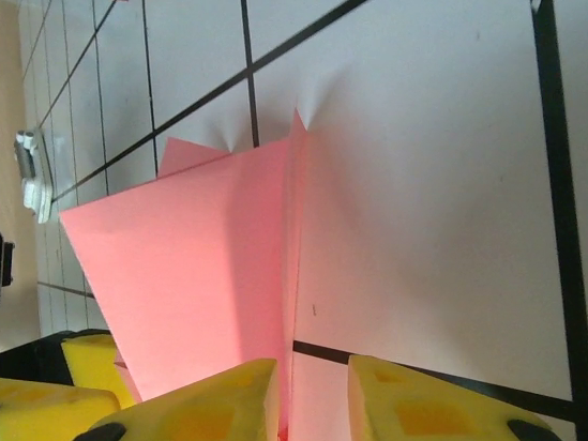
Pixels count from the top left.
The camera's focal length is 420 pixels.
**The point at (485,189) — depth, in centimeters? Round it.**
9 cm.

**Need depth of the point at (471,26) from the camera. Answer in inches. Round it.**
The point at (471,26) sits about 4 in away.

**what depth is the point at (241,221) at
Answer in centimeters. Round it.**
14 cm, roughly.

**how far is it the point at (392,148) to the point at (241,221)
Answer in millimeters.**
Estimated: 58 mm.

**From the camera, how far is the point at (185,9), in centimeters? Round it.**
I'd estimate 20 cm.

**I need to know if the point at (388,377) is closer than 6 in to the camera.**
Yes

